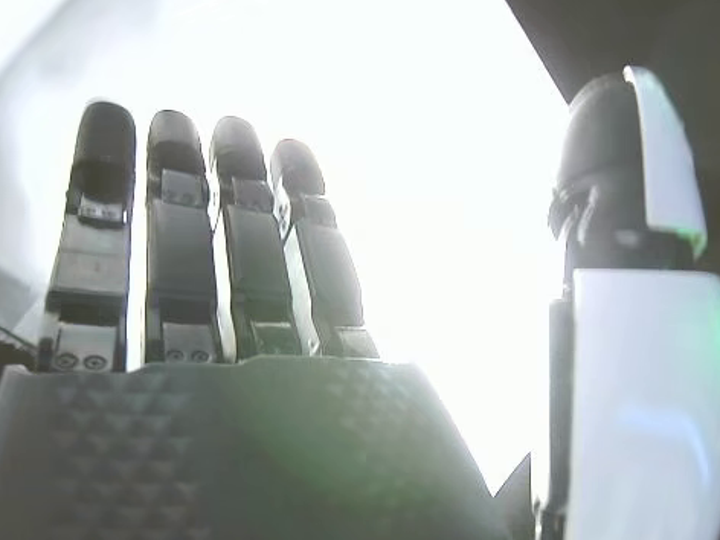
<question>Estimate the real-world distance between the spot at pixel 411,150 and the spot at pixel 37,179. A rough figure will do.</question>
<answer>Looks like 38 cm.</answer>
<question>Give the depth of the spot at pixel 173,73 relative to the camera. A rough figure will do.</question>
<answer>It's roughly 52 cm from the lens.</answer>
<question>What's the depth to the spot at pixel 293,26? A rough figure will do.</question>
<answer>Around 54 cm.</answer>
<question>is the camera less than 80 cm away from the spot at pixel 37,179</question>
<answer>yes</answer>
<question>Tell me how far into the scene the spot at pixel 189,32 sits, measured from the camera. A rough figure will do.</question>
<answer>Maybe 52 cm.</answer>
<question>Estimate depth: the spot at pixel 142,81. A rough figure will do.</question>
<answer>Roughly 51 cm.</answer>
